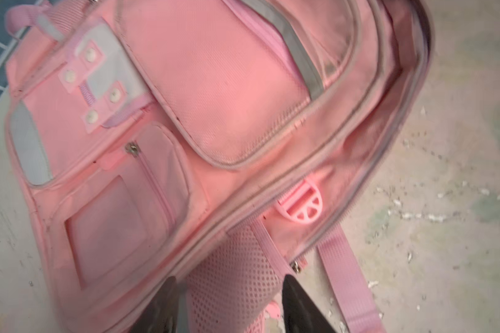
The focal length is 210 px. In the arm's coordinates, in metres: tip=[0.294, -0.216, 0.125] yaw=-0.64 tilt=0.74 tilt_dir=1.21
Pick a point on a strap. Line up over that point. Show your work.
Strap: at (353, 293)
Spot straight below the gripper: (255, 249)
Error right in the image ≈ 0.082 m
Error up in the image ≈ -0.031 m
Image right, in the arm's axes = (cos(yaw), sin(yaw)) = (cos(-0.64), sin(-0.64)) = (0.802, -0.597)
Image up, in the arm's axes = (-sin(yaw), cos(yaw)) = (0.597, 0.802)
Move = error right × image right + error up × image up = 0.082 × (0.802, -0.597) + (-0.031) × (0.597, 0.802) = (0.047, -0.074) m
Target = tip + move = (0.294, -0.216) + (0.047, -0.074) = (0.341, -0.290) m
Length of the move = √(0.047² + (-0.074)²) = 0.088 m
Lined up to begin with (within 0.02 m)? 0.088 ≥ 0.02, so no
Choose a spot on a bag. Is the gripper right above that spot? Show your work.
Bag: at (214, 89)
Spot straight below the gripper: (255, 249)
Error right in the image ≈ -0.020 m
Error up in the image ≈ 0.119 m
Image right, in the arm's axes = (cos(yaw), sin(yaw)) = (cos(-0.64), sin(-0.64)) = (0.802, -0.597)
Image up, in the arm's axes = (-sin(yaw), cos(yaw)) = (0.597, 0.802)
Move = error right × image right + error up × image up = -0.020 × (0.802, -0.597) + 0.119 × (0.597, 0.802) = (0.055, 0.107) m
Target = tip + move = (0.294, -0.216) + (0.055, 0.107) = (0.349, -0.109) m
Length of the move = √(0.055² + 0.107²) = 0.120 m
Lined up (within 0.02 m)? 0.120 ≥ 0.02, so no
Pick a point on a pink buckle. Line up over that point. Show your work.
Pink buckle: at (299, 204)
Spot straight below the gripper: (255, 249)
Error right in the image ≈ 0.037 m
Error up in the image ≈ 0.035 m
Image right, in the arm's axes = (cos(yaw), sin(yaw)) = (cos(-0.64), sin(-0.64)) = (0.802, -0.597)
Image up, in the arm's axes = (-sin(yaw), cos(yaw)) = (0.597, 0.802)
Move = error right × image right + error up × image up = 0.037 × (0.802, -0.597) + 0.035 × (0.597, 0.802) = (0.051, 0.006) m
Target = tip + move = (0.294, -0.216) + (0.051, 0.006) = (0.345, -0.210) m
Length of the move = √(0.051² + 0.006²) = 0.051 m
Lined up to begin with (within 0.02 m)? 0.051 ≥ 0.02, so no
